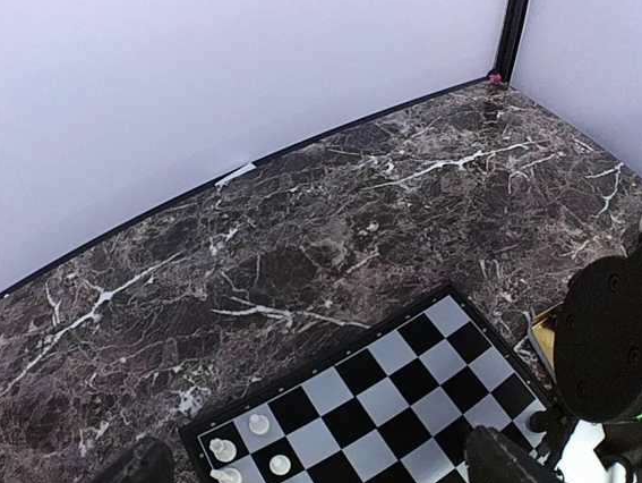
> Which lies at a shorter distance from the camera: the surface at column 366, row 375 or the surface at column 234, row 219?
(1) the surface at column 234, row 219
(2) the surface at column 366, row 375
2
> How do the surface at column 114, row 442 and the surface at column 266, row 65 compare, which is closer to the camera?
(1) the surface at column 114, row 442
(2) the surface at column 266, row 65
1
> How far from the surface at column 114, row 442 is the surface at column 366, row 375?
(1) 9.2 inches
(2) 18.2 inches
1
